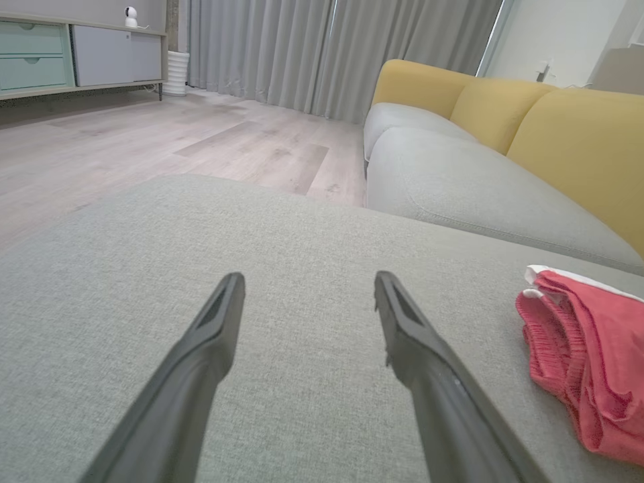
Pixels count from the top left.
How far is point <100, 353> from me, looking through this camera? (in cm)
20.6 cm
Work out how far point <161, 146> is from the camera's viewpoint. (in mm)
1717 mm
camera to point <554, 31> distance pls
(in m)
2.085 m
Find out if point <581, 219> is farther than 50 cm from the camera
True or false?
True
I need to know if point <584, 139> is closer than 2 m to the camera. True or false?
True
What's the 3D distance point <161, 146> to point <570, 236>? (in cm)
178.1 cm
